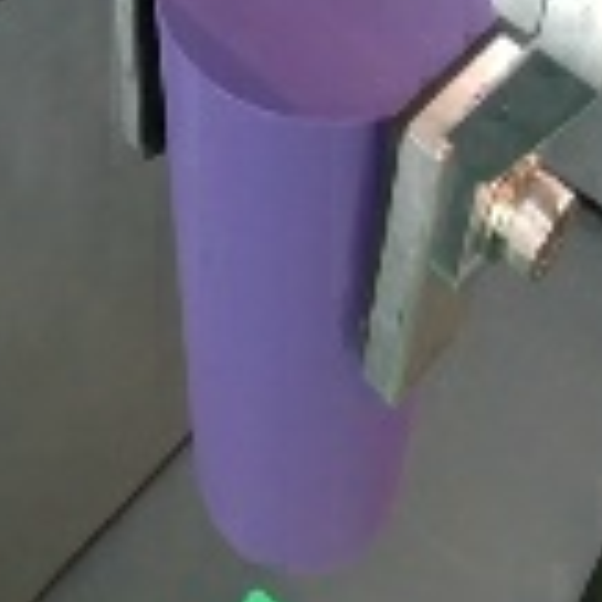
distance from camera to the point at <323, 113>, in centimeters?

11.8cm

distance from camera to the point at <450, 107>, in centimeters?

11.7cm

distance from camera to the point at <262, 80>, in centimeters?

12.1cm

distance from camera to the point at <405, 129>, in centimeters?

11.9cm

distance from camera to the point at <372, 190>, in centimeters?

12.7cm

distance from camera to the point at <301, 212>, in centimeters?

12.6cm

